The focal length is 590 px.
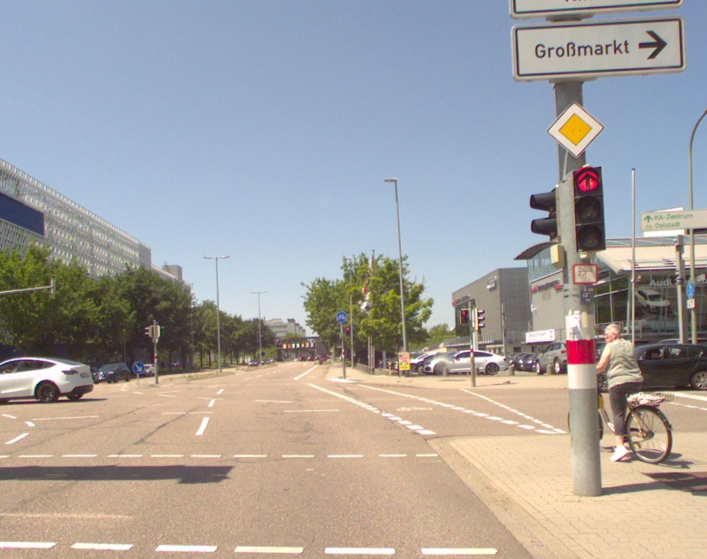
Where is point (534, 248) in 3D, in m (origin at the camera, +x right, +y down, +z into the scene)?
(18.53, -2.94, 62.51)

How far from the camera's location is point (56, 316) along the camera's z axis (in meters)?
52.9

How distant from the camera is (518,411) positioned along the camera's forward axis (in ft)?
44.4

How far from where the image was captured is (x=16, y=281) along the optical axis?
52.5 m

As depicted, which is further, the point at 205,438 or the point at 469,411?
the point at 469,411

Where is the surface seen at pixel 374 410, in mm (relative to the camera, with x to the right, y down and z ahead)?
(515, 3176, 14137)

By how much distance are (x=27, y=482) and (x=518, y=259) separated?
213 ft

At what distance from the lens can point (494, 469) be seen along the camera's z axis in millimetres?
7140

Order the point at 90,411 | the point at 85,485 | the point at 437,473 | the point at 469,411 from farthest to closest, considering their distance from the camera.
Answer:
the point at 90,411 > the point at 469,411 > the point at 437,473 > the point at 85,485

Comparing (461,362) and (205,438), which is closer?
(205,438)

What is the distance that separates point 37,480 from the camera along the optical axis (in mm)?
6618

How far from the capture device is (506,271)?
76.6m

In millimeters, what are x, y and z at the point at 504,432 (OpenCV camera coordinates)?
(2627, 2650, 10195)

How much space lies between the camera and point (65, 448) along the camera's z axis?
898 centimetres

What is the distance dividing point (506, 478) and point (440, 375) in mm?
22562

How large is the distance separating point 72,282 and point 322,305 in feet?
91.6

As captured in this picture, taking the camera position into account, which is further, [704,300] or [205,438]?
[704,300]

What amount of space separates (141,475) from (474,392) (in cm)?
1447

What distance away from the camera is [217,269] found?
51424 mm

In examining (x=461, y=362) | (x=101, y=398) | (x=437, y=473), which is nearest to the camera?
(x=437, y=473)

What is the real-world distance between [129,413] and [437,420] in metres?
7.98

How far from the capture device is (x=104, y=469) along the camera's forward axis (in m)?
7.30

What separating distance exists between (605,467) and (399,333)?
2577 centimetres
